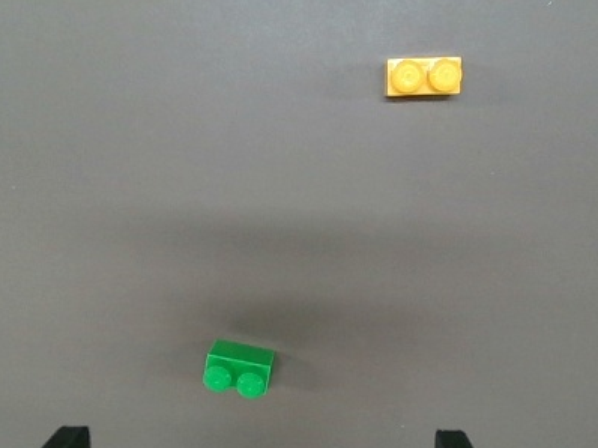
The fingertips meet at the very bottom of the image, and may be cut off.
Measured at the fingertips, my distance to the green brick is 40.3 centimetres.
The yellow block lies to the gripper's right.
According to the wrist camera, the yellow block sits relative to the claw's center line at 15.5 centimetres up.
In this image, the depth of the yellow block is roughly 48.5 centimetres.
